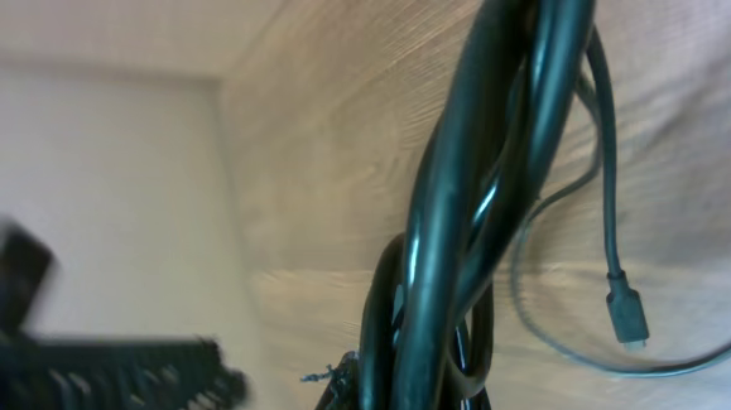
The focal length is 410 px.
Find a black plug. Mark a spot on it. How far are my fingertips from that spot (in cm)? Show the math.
Where the fingertips would meet: at (400, 375), depth ≈ 9.5 cm
Black plug: at (624, 303), depth ≈ 27.5 cm
Ahead = object depth - fingertip depth = 27.5 - 9.5 = 18.0 cm
Right of the fingertips ≈ 15.1 cm
Down from the fingertips ≈ 1.8 cm
Distance = sqrt(ahead^2 + right^2 + down^2) = sqrt(18.0^2 + 15.1^2 + 1.8^2) = 23.6 cm
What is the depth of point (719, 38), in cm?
21.9
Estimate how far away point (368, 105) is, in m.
0.46
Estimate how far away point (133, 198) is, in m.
0.75
